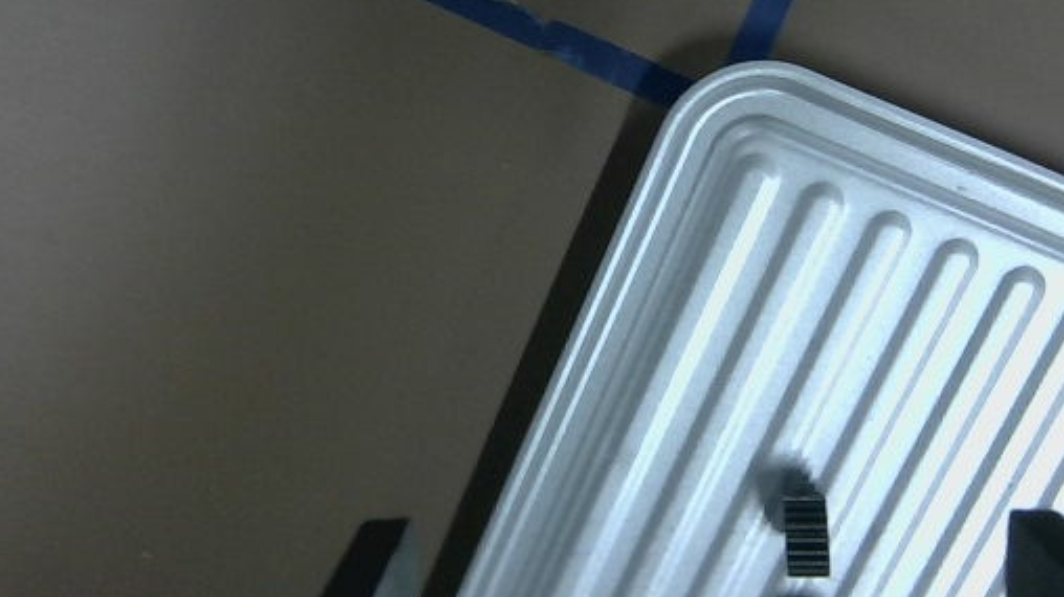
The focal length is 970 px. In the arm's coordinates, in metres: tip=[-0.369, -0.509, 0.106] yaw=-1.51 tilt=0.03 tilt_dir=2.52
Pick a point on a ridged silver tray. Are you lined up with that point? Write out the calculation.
Ridged silver tray: at (945, 352)
Going straight down, the gripper lands at: (682, 336)
Offset right in the image ≈ 0.074 m
Offset up in the image ≈ -0.006 m
Image right, in the arm's axes = (cos(yaw), sin(yaw)) = (cos(-1.51), sin(-1.51)) = (0.061, -0.998)
Image up, in the arm's axes = (-sin(yaw), cos(yaw)) = (0.998, 0.061)
Move = offset right × image right + offset up × image up = 0.074 × (0.061, -0.998) + (-0.006) × (0.998, 0.061) = (-0.001, -0.074) m
Goal = tip + move = (-0.369, -0.509) + (-0.001, -0.074) = (-0.370, -0.583) m
Distance to move = √((-0.001)² + (-0.074)²) = 0.074 m
Lined up (within 0.02 m)? 0.074 ≥ 0.02, so no
